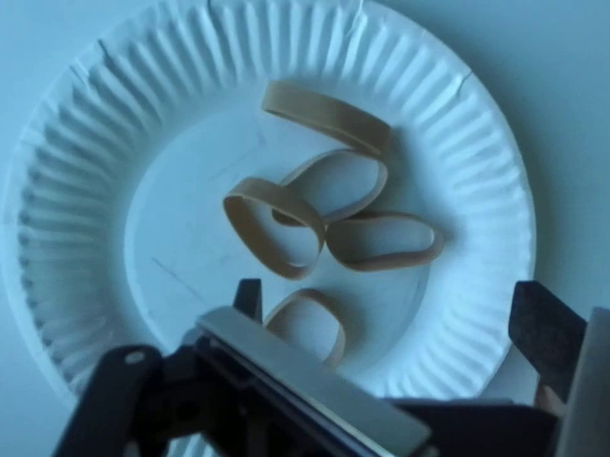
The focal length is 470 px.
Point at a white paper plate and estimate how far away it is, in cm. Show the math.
Location: (149, 132)
Endpoints: (4, 202), (530, 196)
Size in the image = √((530 - 4)² + (202 - 196)²) = 526 px
Physical size ≈ 22.8 cm
Distance = focal length · physical size / size in the image = 470 · 22.8 / 526 = 20.4 cm
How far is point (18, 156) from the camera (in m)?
0.195
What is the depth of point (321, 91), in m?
0.203
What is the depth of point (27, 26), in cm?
19.1
